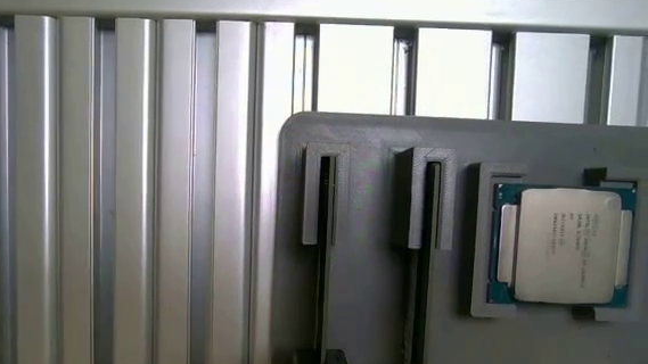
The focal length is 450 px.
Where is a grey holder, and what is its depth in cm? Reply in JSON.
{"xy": [374, 145], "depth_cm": 17.3}
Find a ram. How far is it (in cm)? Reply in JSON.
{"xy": [324, 287], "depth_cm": 16.1}
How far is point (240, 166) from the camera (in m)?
0.18
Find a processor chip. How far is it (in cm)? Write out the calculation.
Pixel: (563, 245)
Endpoints: (496, 243), (628, 249)
Size in the image = √((628 - 496)² + (249 - 243)²) = 132 px
True size ≈ 5.0 cm
Depth = focal length · true size / size in the image = 450 · 5.0 / 132 = 17.0 cm
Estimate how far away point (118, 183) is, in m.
0.18
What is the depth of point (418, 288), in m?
0.17
